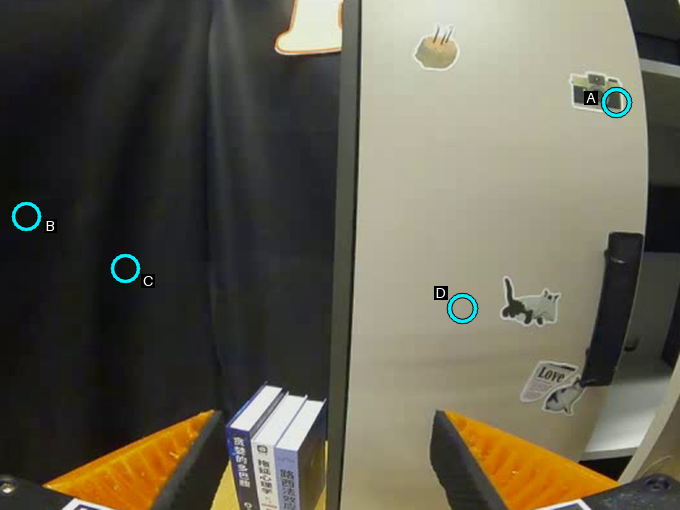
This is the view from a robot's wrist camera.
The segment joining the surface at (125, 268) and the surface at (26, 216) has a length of 0.24 metres.
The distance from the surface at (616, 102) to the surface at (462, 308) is 0.25 metres.
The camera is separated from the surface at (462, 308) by 0.34 metres.
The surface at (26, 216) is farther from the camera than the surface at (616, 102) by 0.16 metres.
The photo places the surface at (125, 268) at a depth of 0.66 metres.
